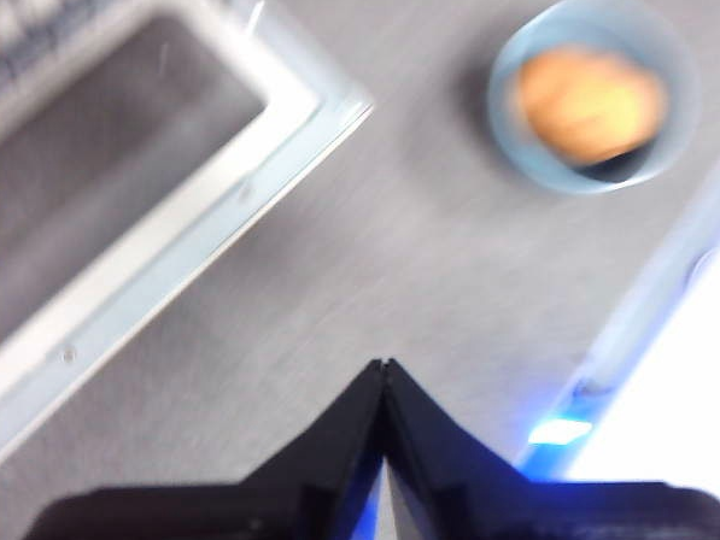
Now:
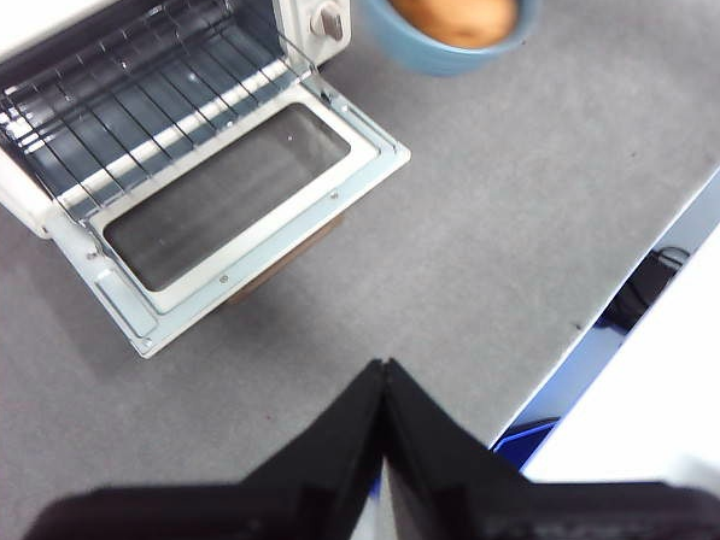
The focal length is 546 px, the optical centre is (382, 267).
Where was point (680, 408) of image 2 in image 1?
[693, 456]
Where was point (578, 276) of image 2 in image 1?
[582, 287]
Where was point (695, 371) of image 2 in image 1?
[712, 408]
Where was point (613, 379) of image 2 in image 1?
[618, 425]
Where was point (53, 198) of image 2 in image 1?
out of view
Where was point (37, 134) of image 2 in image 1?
out of view
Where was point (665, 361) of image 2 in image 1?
[679, 396]
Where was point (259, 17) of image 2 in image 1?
out of view
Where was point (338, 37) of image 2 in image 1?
out of view
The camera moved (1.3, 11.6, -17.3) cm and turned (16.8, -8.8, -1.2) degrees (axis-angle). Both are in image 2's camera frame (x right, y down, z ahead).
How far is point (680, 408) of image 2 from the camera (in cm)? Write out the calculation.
Match in image 1: (693, 456)
Lens distortion: small
With the camera's turn undone = (693, 456) rotated by (-16.8, 8.8, 1.2) degrees = (882, 713)
Shift in y = 713 - 408 = 305 px
Pixels from centre = 713 - 267 = 446 px
Depth = (focal length * move down - pixels from centre * move ahead) / shift = (546 * 11.6 - 446 * (-17.3)) / 305 = (6333.6 - (-7715.8)) / 305 = 14049.4 / 305 = 46.1 cm
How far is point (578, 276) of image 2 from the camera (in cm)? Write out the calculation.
Match in image 1: (582, 287)
Lens distortion: small
With the camera's turn undone = (582, 287) rotated by (-16.8, 8.8, 1.2) degrees = (698, 468)
Shift in y = 468 - 276 = 192 px
Pixels from centre = 468 - 267 = 201 px
Depth = (focal length * move down - pixels from centre * move ahead) / shift = (546 * 11.6 - 201 * (-17.3)) / 192 = (6333.6 - (-3477.3)) / 192 = 9810.9 / 192 = 51.1 cm
